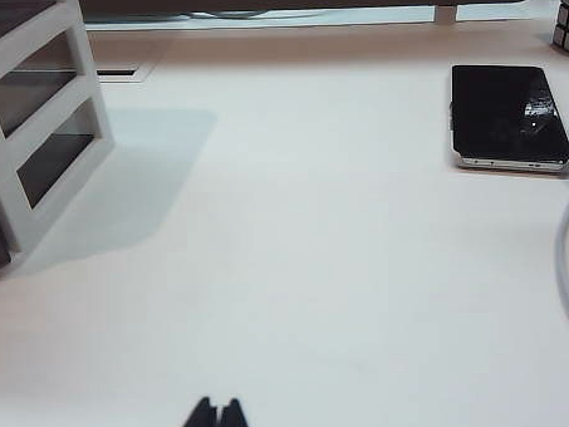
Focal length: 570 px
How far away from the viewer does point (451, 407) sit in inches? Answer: 9.8 in
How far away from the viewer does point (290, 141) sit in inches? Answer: 17.5 in
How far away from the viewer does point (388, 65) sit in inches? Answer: 22.2 in
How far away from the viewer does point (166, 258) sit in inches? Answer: 13.2 in
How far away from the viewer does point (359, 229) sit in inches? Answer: 13.9 in
